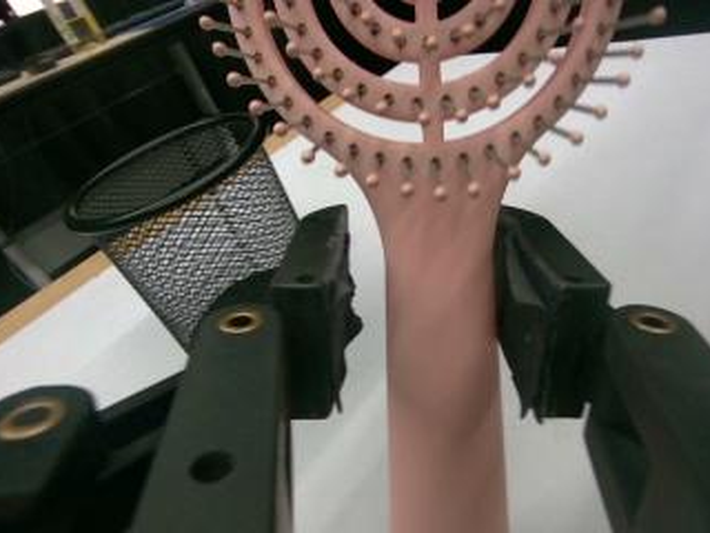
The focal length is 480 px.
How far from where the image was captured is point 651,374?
0.061m

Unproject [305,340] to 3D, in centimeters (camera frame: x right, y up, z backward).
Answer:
(-0.8, -1.2, -8.1)

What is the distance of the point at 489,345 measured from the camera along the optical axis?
0.317 feet

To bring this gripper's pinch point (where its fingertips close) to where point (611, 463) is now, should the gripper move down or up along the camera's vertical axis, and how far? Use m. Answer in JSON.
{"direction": "down", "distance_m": 0.028}

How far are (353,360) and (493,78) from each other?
0.158 meters

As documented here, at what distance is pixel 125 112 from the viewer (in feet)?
5.432

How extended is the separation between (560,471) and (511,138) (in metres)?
0.117

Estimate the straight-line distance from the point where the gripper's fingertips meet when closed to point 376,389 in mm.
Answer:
108

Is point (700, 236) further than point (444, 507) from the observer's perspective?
Yes

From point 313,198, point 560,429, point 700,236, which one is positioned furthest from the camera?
point 313,198

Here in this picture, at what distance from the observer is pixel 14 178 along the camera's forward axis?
1452 mm

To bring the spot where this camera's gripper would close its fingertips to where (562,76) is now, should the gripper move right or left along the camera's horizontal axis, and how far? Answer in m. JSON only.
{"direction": "right", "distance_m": 0.020}

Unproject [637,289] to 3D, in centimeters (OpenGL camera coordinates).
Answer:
(12.1, -1.0, -19.7)

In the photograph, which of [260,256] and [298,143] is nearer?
[260,256]

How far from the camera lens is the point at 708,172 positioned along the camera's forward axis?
0.239 metres

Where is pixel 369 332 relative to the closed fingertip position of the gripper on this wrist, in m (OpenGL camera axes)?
(-0.010, -0.030, -0.123)

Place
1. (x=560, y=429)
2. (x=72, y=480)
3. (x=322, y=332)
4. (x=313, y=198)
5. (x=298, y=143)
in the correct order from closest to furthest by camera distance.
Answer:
(x=72, y=480)
(x=322, y=332)
(x=560, y=429)
(x=313, y=198)
(x=298, y=143)

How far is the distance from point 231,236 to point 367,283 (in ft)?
0.290

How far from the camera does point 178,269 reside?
0.656 feet

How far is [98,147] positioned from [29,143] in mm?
187

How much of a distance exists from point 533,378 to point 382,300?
168 mm

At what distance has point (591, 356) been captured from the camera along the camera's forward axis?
3.03 inches

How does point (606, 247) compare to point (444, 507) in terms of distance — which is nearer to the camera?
point (444, 507)

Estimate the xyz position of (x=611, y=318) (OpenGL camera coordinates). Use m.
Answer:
(0.041, -0.008, -0.074)

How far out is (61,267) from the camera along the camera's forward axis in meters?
1.540

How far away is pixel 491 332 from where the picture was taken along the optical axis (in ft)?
0.317

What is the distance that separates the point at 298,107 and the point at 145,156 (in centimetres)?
16.9
